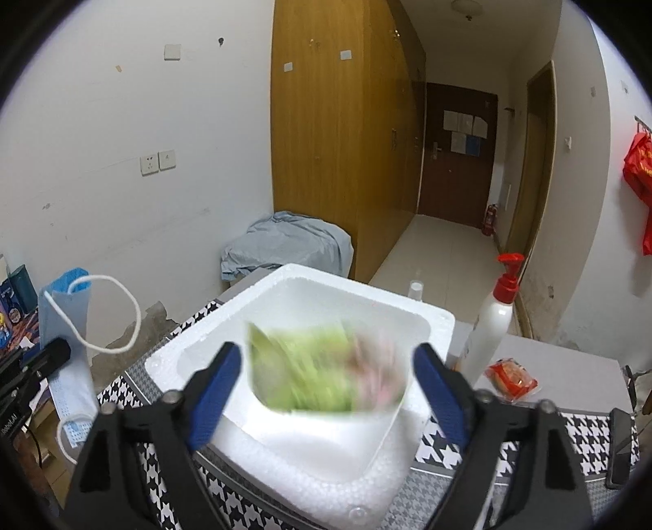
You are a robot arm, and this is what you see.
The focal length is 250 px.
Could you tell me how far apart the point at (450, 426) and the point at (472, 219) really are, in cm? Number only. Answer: 387.0
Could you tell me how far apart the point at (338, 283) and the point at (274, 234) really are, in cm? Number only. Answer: 118.7
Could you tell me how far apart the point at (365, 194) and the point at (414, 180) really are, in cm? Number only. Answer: 189.3
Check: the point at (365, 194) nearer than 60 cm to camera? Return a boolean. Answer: False
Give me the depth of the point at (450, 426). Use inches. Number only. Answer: 2.5
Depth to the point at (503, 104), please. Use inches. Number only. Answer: 83.4
